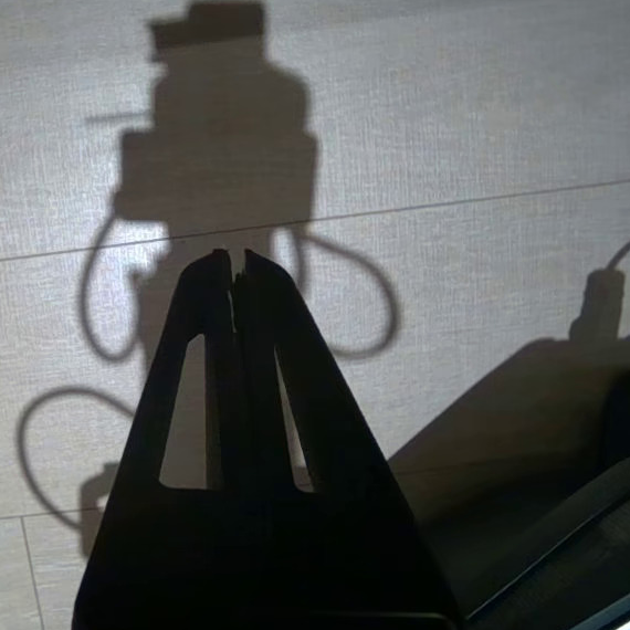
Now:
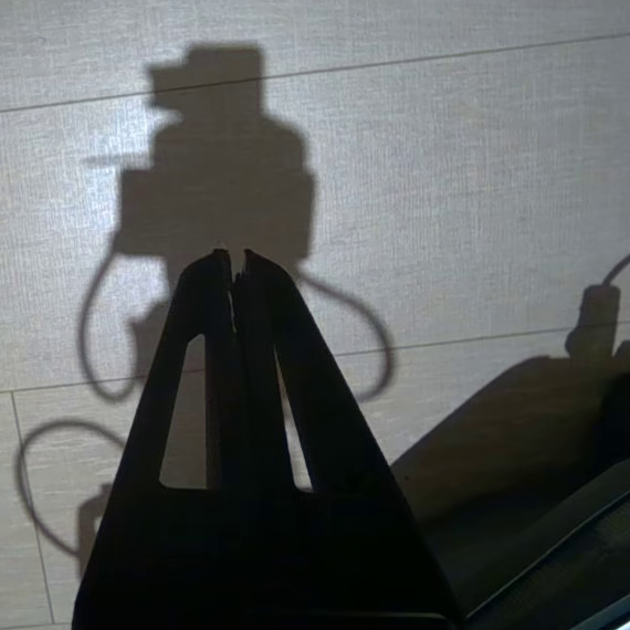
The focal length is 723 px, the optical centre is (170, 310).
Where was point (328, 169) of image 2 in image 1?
[323, 310]
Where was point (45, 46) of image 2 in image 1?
[50, 199]
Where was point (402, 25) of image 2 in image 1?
[392, 176]
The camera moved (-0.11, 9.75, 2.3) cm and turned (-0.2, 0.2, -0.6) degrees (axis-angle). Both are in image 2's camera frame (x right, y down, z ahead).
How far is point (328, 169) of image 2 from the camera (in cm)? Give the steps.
In image 1: (323, 310)
Lens distortion: small
Corrected for the turn = (323, 310) rotated by (0.2, -0.2, 0.6) degrees = (320, 309)
Shift in y = 309 − 169 = 140 px
Pixels from centre = 309 − 310 = -1 px
Depth = (focal length × move down − pixels from centre × move ahead) ÷ shift = (723 × 9.75 − (-1) × 2.3) ÷ 140 = (7049.25 − (-2.3)) ÷ 140 = 7051.55 ÷ 140 = 50.4 cm
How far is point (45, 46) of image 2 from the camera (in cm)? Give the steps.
In image 1: (50, 199)
Lens distortion: small
Corrected for the turn = (50, 199) rotated by (0.2, -0.2, 0.6) degrees = (49, 195)
Shift in y = 195 − 46 = 149 px
Pixels from centre = 195 − 310 = -115 px
Depth = (focal length × move down − pixels from centre × move ahead) ÷ shift = (723 × 9.75 − (-115) × 2.3) ÷ 149 = (7049.25 − (-264.5)) ÷ 149 = 7313.75 ÷ 149 = 49.1 cm
